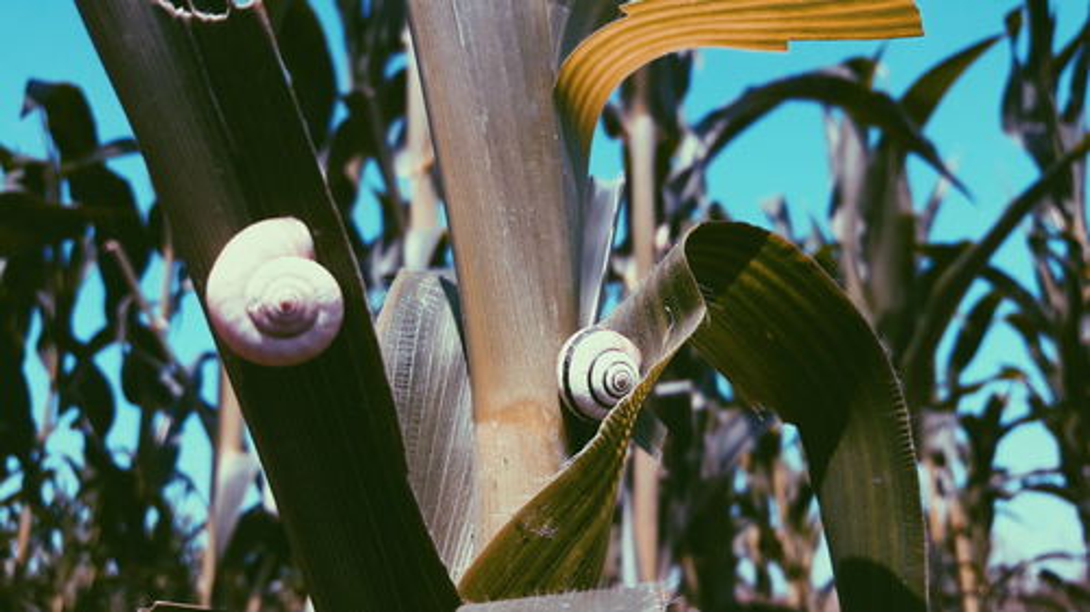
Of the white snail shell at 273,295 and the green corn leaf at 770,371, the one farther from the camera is the green corn leaf.
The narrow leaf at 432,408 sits 26.3 cm from the camera.
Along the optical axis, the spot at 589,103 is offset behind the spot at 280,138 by 5.3 cm.
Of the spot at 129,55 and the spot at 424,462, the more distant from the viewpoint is the spot at 424,462.
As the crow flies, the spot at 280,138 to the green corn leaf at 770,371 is 9.0 cm.
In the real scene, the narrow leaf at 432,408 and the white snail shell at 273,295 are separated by 5.7 cm, point to point.
